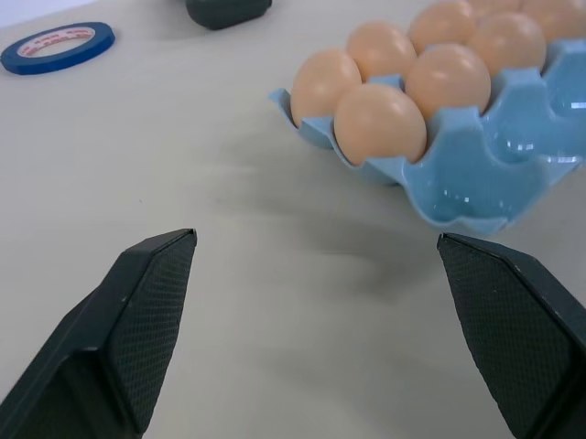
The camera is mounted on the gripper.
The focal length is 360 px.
For a two-finger grasp, how wide is the tan egg located at (x=449, y=77)? (in cm)
=> About 3.5 cm
What's the distance from my viewpoint to the tan egg located at (x=449, y=77)? (in cm)
=> About 14.9 cm
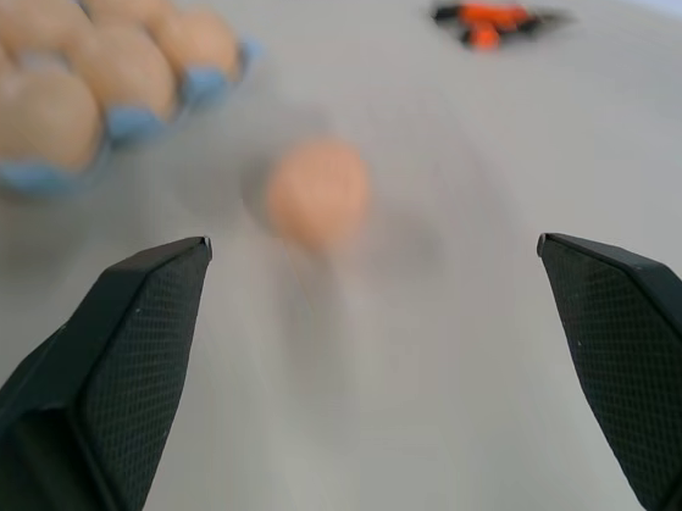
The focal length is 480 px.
What's the distance from my viewpoint to the tan egg located at (x=120, y=60)? (in cm)
=> About 20.0 cm
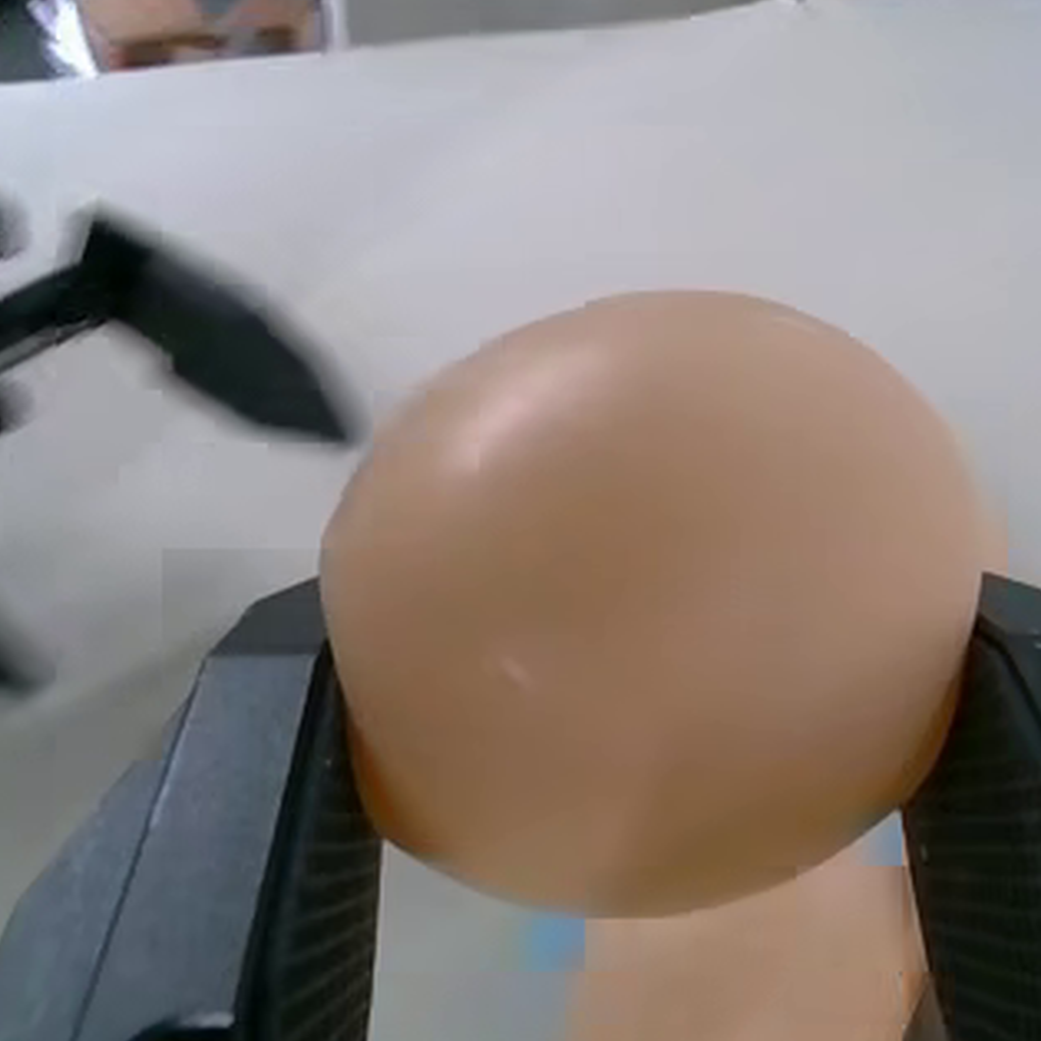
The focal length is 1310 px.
What's the distance from my viewpoint to the tan egg located at (x=655, y=563)? (in cm)
=> About 7.3 cm
